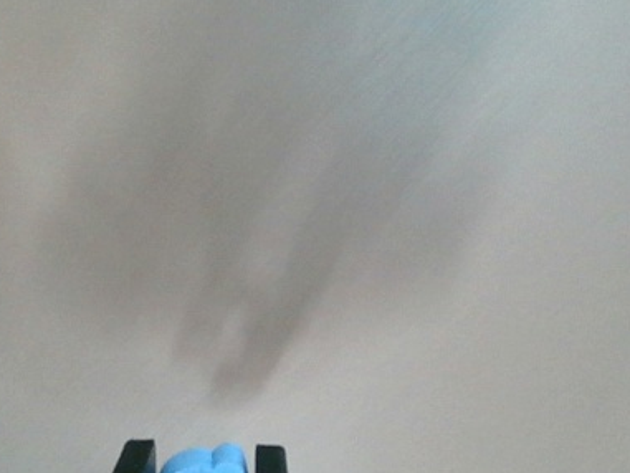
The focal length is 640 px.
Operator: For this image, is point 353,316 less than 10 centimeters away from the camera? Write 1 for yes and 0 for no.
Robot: 0
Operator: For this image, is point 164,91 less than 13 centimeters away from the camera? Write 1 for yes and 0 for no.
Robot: 0
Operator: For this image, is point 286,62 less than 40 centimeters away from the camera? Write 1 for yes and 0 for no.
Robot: 1
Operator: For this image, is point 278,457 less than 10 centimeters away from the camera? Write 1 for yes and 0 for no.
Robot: 0
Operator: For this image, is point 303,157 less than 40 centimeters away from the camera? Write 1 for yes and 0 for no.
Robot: 1
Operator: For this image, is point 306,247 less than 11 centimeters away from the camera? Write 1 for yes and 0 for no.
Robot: 0
